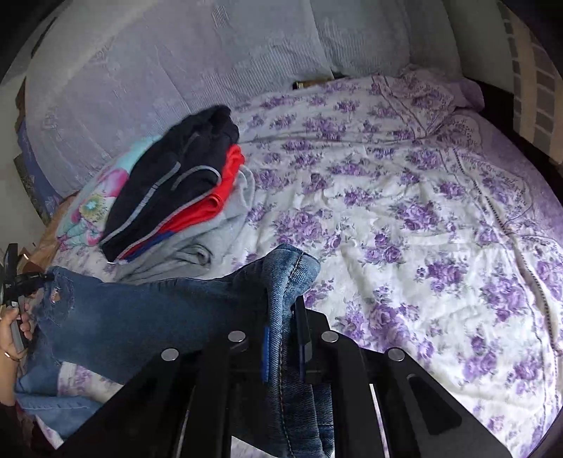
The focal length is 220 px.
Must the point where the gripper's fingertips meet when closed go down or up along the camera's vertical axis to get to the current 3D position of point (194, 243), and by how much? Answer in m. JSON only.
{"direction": "up", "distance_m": 0.032}

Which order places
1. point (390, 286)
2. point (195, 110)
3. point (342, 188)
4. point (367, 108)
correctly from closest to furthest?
point (390, 286) < point (342, 188) < point (367, 108) < point (195, 110)

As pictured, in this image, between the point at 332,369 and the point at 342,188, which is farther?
the point at 342,188

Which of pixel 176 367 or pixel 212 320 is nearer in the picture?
pixel 176 367

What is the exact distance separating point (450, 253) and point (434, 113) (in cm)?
38.3

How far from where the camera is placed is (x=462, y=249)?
183 mm

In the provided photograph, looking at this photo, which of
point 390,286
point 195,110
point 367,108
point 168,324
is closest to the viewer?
point 168,324

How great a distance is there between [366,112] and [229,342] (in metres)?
0.523

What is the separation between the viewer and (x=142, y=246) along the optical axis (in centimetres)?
23.7

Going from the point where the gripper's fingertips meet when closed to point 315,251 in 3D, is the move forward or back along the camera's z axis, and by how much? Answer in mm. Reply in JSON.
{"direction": "forward", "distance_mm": 111}

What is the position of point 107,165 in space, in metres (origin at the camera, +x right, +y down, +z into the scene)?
(-0.659, -0.279, 0.580)

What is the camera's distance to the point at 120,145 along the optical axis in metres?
0.628

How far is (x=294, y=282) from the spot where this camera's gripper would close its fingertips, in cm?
1.5

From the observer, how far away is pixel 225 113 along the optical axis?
0.741ft

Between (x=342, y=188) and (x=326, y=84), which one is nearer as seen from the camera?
(x=342, y=188)

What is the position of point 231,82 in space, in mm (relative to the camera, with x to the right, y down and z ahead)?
(-148, -445, 484)

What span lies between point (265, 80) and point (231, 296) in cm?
56.2

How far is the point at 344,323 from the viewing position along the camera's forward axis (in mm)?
176

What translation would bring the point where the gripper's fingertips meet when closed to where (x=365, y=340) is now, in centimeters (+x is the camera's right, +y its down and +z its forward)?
(6.8, 4.8, 3.0)

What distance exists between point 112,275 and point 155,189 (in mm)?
268

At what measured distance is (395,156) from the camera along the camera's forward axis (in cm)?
33.3

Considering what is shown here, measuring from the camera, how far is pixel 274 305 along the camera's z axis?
10.4 centimetres

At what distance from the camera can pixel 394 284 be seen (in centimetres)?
18.7

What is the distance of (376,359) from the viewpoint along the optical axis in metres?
0.069

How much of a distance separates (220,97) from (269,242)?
1.717 ft

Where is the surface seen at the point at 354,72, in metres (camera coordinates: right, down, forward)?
(0.189, -0.443, 0.424)

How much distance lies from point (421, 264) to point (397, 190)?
5.11 inches
